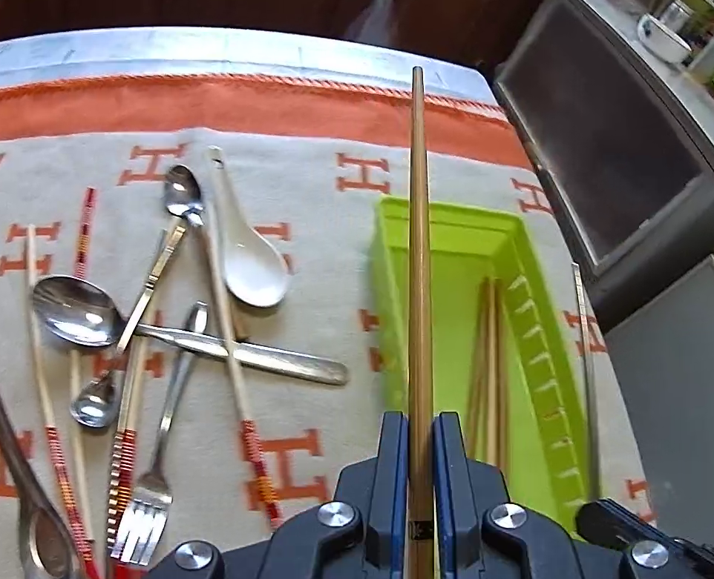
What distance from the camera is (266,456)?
0.24 meters

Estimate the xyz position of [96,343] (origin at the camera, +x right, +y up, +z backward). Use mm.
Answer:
(-155, -29, -238)

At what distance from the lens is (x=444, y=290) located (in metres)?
0.33

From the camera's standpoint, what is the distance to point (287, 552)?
6.7 centimetres

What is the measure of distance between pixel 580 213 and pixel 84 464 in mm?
825

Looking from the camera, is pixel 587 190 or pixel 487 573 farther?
pixel 587 190

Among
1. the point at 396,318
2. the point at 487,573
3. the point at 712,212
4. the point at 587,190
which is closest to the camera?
the point at 487,573

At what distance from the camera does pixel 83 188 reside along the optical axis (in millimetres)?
299

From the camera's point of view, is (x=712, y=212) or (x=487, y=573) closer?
(x=487, y=573)

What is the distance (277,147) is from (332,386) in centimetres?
20.7

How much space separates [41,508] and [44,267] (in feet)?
0.52

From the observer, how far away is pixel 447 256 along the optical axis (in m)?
0.35

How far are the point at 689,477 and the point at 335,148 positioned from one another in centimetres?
67.6

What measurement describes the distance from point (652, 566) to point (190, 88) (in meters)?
0.45

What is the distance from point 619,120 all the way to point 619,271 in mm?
268

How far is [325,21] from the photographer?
0.85m

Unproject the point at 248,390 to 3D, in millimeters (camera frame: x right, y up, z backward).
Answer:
(-64, -58, -258)

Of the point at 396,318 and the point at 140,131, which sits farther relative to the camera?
the point at 140,131

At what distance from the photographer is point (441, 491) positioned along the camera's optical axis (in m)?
0.09

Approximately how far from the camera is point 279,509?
22.5 cm

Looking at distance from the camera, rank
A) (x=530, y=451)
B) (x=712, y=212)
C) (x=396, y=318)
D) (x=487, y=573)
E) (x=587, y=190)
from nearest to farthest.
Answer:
1. (x=487, y=573)
2. (x=396, y=318)
3. (x=530, y=451)
4. (x=712, y=212)
5. (x=587, y=190)

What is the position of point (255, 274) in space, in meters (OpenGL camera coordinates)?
(-0.066, 0.010, -0.291)

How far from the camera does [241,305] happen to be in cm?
28.5
